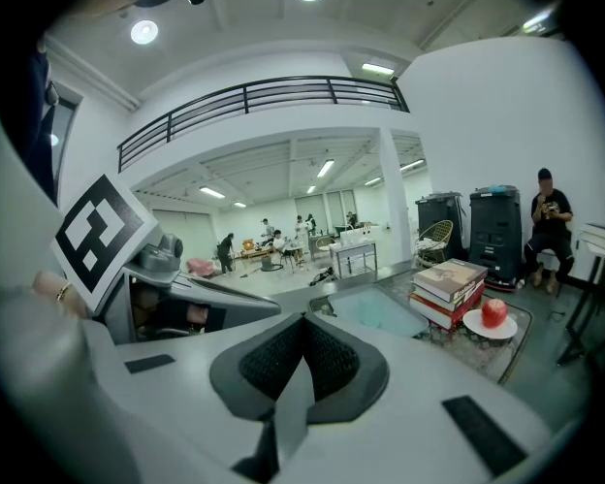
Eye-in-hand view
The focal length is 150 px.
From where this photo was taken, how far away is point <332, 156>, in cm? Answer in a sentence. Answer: Looking through the camera, point <332, 156> is about 353cm away.
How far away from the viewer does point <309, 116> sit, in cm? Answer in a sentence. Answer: The scene depth at point <309, 116> is 182cm.
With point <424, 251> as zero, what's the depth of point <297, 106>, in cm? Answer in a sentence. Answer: Along the viewing axis, point <297, 106> lies beyond point <424, 251> by 45cm.
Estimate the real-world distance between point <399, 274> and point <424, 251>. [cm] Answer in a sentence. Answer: Taking depth into account, point <399, 274> and point <424, 251> are 105cm apart.
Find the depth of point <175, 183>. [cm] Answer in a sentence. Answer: From the lens, point <175, 183> is about 280cm away.
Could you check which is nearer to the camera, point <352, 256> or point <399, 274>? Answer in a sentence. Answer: Out of point <352, 256> and point <399, 274>, closest to the camera is point <399, 274>.
